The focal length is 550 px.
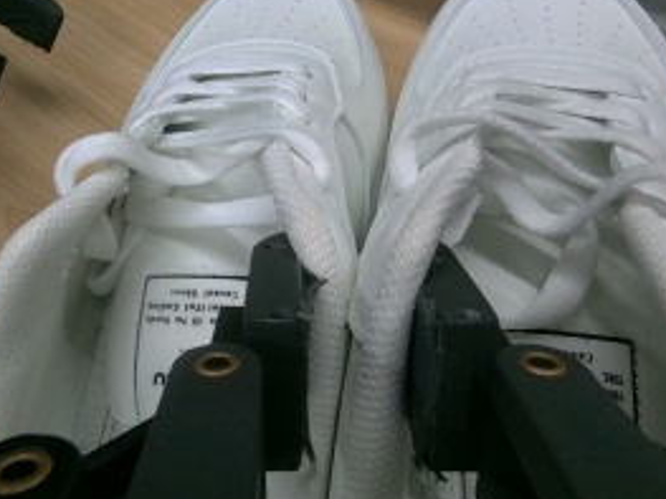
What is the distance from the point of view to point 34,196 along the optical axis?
0.858 ft

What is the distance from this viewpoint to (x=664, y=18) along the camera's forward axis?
9.71 inches

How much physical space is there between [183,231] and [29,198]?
15.9cm

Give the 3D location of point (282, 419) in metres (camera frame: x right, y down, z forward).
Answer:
(-0.007, 0.025, 0.080)

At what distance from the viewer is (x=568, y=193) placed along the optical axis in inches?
5.05

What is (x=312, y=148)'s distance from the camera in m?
0.14

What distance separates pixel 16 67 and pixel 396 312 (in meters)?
0.32

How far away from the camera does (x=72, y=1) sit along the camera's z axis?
1.090 ft

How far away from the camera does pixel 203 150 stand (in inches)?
5.98

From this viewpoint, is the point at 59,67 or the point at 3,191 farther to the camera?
the point at 59,67

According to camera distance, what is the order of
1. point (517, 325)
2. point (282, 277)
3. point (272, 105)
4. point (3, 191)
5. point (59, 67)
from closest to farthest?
point (282, 277) < point (517, 325) < point (272, 105) < point (3, 191) < point (59, 67)

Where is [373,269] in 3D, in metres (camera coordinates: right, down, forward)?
(0.007, 0.004, 0.097)

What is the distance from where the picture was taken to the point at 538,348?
7.7cm

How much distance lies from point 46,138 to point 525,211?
0.820 feet

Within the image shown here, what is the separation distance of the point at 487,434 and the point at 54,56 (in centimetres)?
32.6

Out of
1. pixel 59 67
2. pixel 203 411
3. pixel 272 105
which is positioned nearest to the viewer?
pixel 203 411

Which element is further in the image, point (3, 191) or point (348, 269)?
point (3, 191)

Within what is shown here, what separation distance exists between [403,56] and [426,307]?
0.693 ft

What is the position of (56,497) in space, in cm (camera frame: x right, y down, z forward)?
(-2.7, 2.4, 5.2)

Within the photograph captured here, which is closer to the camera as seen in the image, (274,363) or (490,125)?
(274,363)

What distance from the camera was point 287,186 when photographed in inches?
4.55

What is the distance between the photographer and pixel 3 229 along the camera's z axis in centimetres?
25.5
